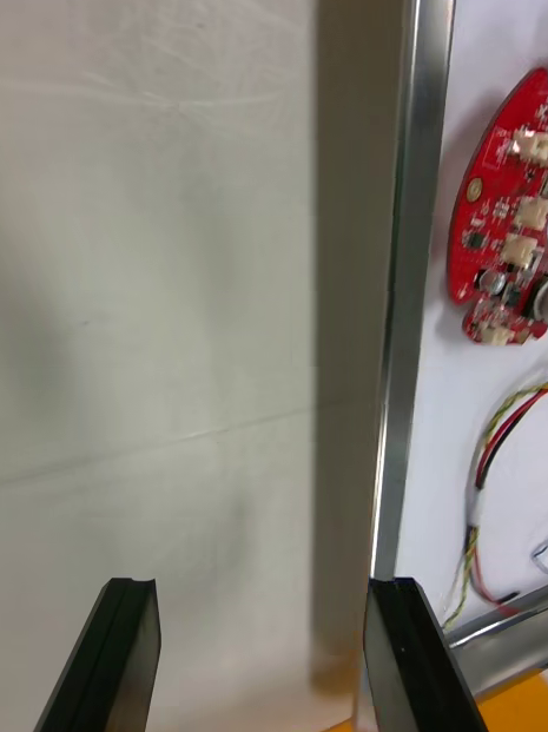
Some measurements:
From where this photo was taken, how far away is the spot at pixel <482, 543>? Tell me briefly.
Roughly 24.1 centimeters.
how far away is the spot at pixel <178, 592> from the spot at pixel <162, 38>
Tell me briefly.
Estimated: 17.7 centimeters.
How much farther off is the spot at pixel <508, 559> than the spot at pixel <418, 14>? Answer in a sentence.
That's about 14.1 centimeters.
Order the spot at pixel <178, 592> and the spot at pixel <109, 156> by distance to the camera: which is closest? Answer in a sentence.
That would be the spot at pixel <109, 156>.
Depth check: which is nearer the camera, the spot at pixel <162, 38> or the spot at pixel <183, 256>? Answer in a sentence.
The spot at pixel <162, 38> is the nearer one.
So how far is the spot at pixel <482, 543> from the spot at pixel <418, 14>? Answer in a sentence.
The distance is about 23.1 centimeters.
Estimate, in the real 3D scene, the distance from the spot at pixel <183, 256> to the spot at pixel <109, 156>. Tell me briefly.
Best guess: 3.0 centimeters.
